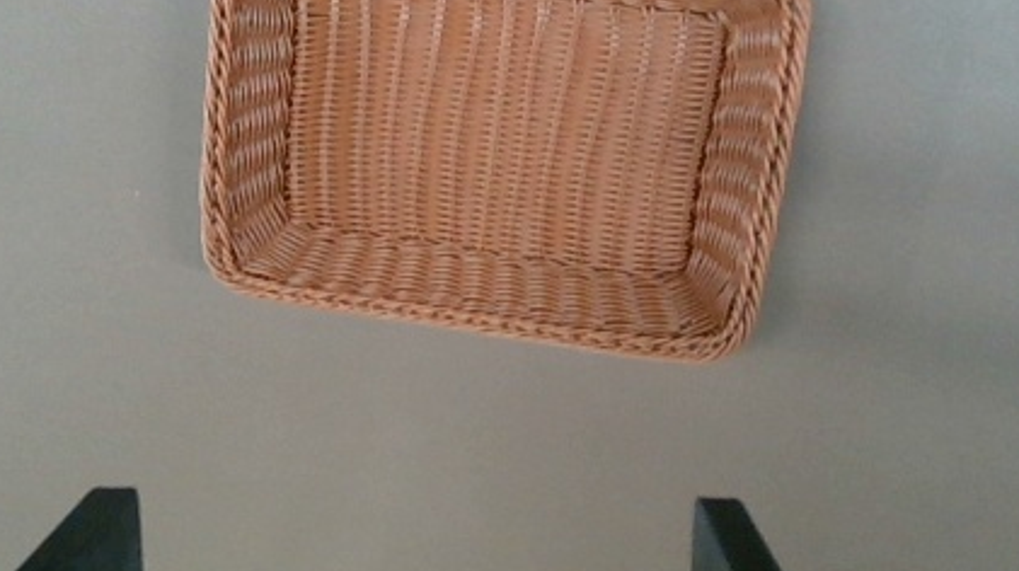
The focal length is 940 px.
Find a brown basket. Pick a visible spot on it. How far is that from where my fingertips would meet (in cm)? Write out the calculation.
Where the fingertips would meet: at (418, 548), depth ≈ 16.4 cm
Brown basket: at (494, 124), depth ≈ 61.2 cm
Forward = object depth - fingertip depth = 61.2 - 16.4 = 44.8 cm
Right of the fingertips ≈ 2.2 cm
Down from the fingertips ≈ -10.8 cm
Distance = sqrt(forward^2 + right^2 + down^2) = sqrt(44.8^2 + 2.2^2 + (-10.8)^2) = 46.1 cm
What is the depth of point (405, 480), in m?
0.672
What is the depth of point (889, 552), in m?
0.652
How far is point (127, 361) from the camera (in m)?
0.672
